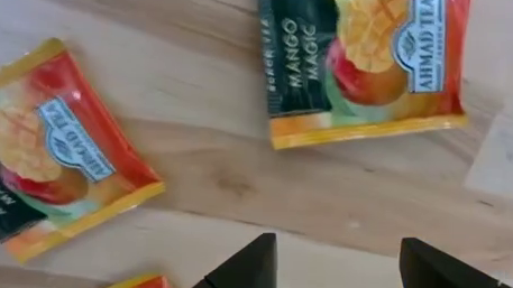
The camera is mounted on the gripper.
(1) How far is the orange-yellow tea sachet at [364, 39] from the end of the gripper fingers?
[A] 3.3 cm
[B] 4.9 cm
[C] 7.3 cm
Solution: C
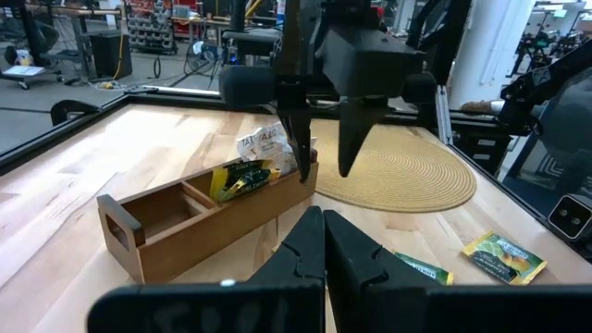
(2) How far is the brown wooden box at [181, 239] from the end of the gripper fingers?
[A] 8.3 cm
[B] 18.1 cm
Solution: B
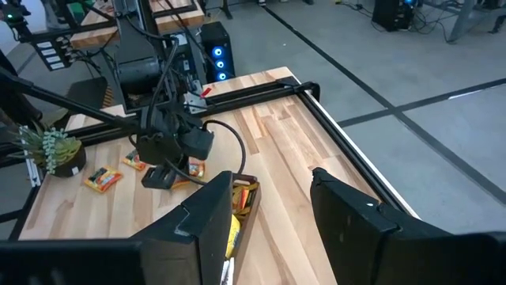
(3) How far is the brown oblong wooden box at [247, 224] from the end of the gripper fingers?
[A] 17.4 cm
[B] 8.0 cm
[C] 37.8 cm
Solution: C
